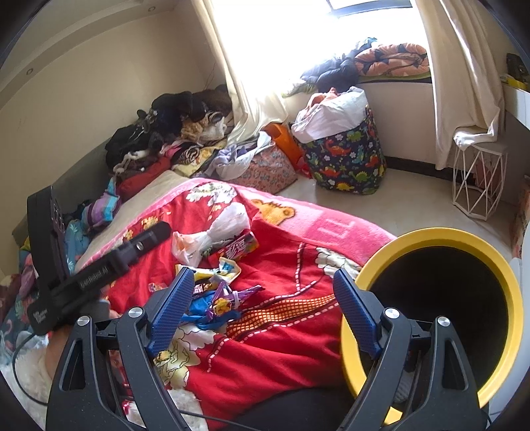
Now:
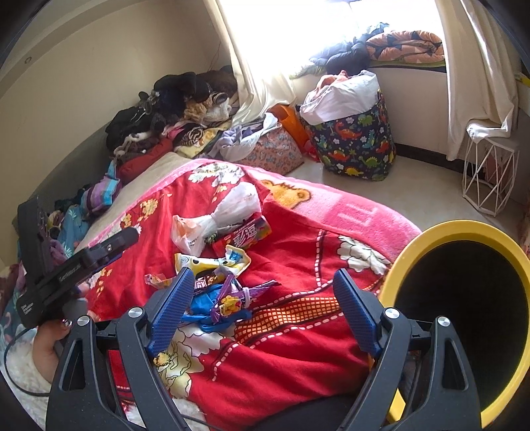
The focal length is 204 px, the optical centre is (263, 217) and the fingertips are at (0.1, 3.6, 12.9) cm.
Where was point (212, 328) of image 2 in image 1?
[207, 326]
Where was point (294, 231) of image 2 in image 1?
[278, 245]
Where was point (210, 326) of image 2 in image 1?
[205, 324]
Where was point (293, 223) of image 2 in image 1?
[277, 238]
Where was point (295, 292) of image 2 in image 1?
[278, 295]
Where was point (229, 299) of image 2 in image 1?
[221, 301]
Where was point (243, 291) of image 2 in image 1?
[232, 294]
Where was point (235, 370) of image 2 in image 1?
[226, 361]
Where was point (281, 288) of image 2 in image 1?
[265, 292]
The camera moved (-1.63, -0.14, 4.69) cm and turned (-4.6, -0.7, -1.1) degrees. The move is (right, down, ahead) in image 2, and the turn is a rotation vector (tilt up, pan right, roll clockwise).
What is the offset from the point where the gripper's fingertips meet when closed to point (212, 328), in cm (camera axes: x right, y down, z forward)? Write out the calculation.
In image 1: (207, 326)
Lens distortion: too large to triangulate
Estimated depth ≈ 20.2 cm
Right of the camera ≈ -5.8 cm
Down from the camera ≈ 12.6 cm
From the fingertips = (right, down, depth) − fingertips = (-5.8, 12.6, 20.2) − (0.1, 3.6, 12.9) = (-5.9, 9.0, 7.3) cm
Would closing now pinch that exact spot? no
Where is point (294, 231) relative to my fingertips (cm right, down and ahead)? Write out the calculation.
In image 1: (278, 245)
Lens distortion: small
With the camera's turn undone = (278, 245) rotated by (4.6, 0.7, 1.1) degrees = (280, 229)
Parallax in x = 280 − 294 = -14 px
Pixels from centre = 280 − 263 = 17 px
Depth = (focal length × move right − pixels from centre × move ahead) / parallax = (204 × (-1.63) − 17 × 4.69) / (-14) = (-332.52 − 79.73) / (-14) = -412.25 / (-14) = 29.4 cm
Right of the camera = (x − centre x) × depth / focal length = (294 − 263) × 29.4 / 204 = 4.5 cm
Down from the camera = (y − centre y) × depth / focal length = (231 − 217) × 29.4 / 204 = 2.0 cm
From the fingertips = (right, down, depth) − fingertips = (4.5, 2.0, 29.4) − (0.1, 3.6, 12.9) = (4.4, -1.6, 16.5) cm
Would closing now pinch that exact spot? no
